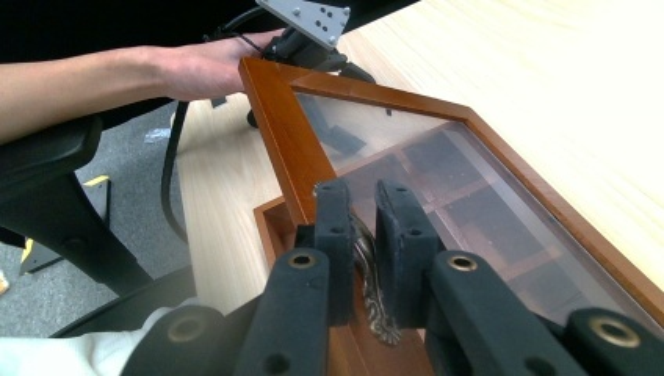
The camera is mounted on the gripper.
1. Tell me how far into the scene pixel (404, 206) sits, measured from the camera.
9.2 cm
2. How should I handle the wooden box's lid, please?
Please move it slowly by its wooden frame and avoid pressing on the clear panel.
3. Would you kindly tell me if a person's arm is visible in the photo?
Yes, a person's bare forearm reaches in from the left.
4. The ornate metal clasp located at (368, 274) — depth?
10.3 cm
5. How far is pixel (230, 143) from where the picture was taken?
41.6 cm
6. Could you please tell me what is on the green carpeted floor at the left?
The carpet is grey, not green.
